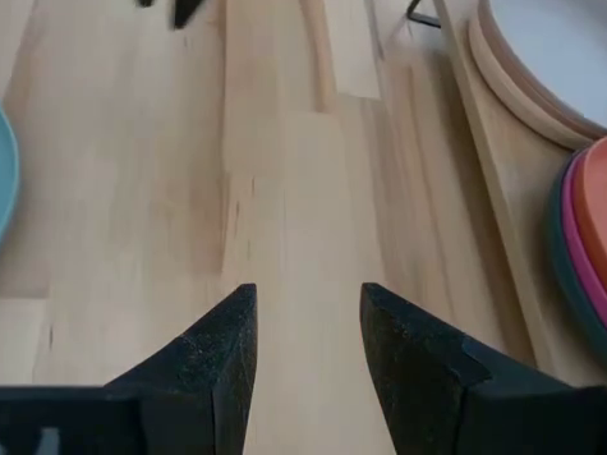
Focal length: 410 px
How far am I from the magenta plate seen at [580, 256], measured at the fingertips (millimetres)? Looks like 194mm.
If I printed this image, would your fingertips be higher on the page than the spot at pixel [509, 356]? Yes.
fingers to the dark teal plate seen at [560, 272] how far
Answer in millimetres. It measures 202mm.
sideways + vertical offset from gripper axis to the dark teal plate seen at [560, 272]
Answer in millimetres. Move 155mm right and 53mm down.
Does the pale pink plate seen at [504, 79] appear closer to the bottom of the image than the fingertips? No.
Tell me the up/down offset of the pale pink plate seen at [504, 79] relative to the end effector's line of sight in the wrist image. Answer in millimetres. Moving 51mm up aligns it.
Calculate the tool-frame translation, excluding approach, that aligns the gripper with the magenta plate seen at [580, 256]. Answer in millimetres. You'd move 156mm right and 38mm down.
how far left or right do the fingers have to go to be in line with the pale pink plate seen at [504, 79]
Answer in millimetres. Just about 161mm right.
